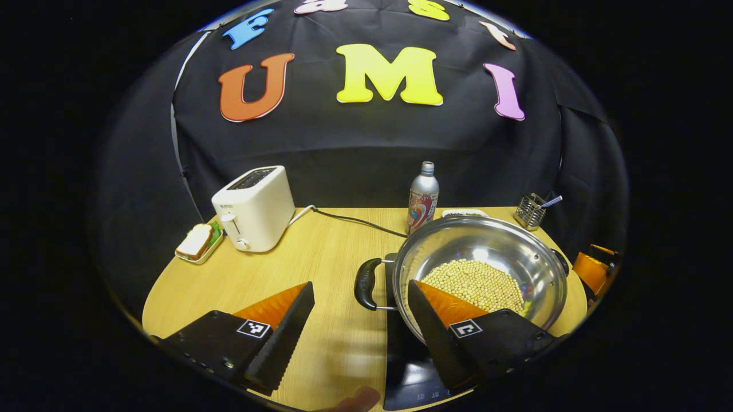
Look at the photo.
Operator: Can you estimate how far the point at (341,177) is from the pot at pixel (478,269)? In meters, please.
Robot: 0.504 meters.
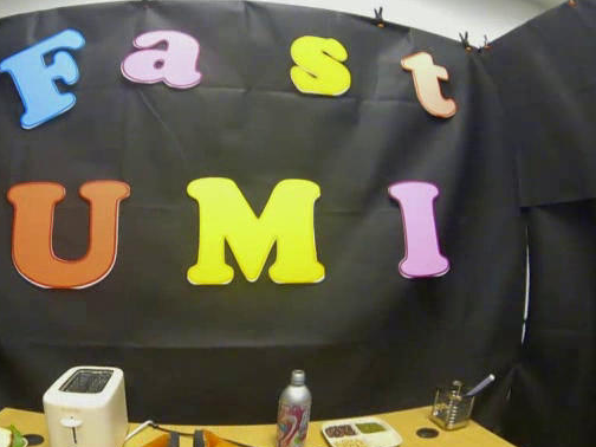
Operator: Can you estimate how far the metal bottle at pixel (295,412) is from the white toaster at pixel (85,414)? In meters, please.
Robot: 0.360 meters.
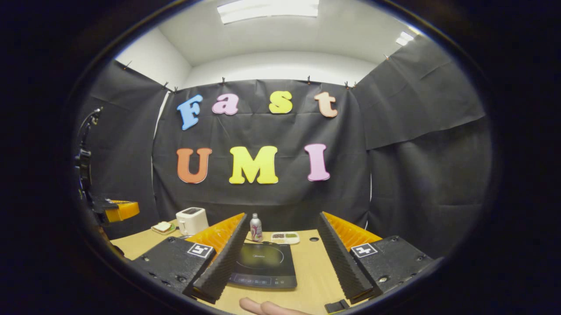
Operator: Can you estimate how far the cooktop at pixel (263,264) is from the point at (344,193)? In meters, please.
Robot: 0.813 meters.
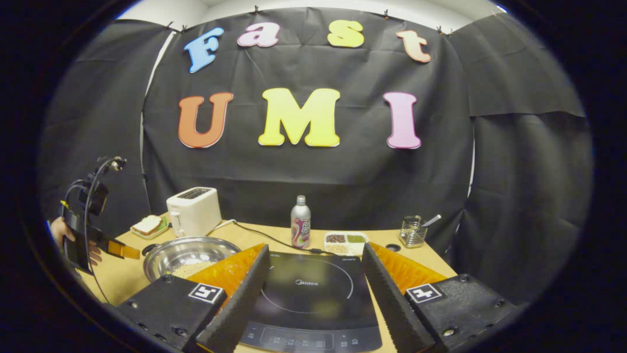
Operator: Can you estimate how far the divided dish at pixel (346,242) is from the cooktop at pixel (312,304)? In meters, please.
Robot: 0.352 meters.
